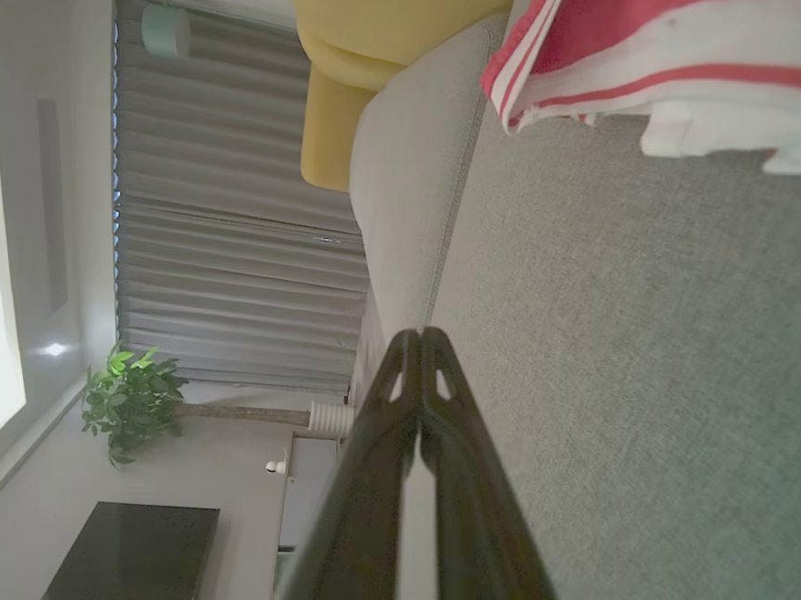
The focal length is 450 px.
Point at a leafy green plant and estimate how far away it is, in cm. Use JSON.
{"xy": [132, 400], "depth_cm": 306.0}
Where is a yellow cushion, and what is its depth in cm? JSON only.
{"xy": [335, 102], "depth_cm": 257.8}
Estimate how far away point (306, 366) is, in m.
4.183
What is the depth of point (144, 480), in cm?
294.9
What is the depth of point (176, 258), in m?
3.631
